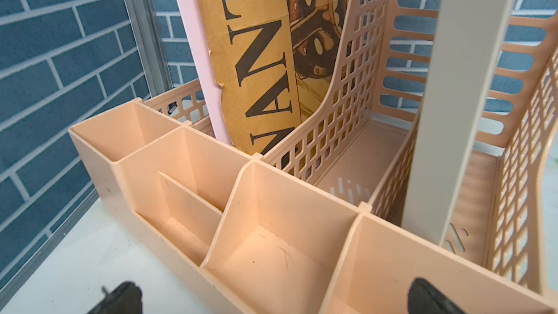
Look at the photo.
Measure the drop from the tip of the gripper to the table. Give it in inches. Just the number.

4.9

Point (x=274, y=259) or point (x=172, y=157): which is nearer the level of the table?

point (x=274, y=259)

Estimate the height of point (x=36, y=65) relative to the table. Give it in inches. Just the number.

4.6

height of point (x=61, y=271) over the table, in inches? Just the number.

0.0

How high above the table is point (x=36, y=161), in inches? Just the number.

1.2

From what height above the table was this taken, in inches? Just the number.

8.6

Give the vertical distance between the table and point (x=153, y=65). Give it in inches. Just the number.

2.0

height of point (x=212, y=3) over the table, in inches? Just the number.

7.2

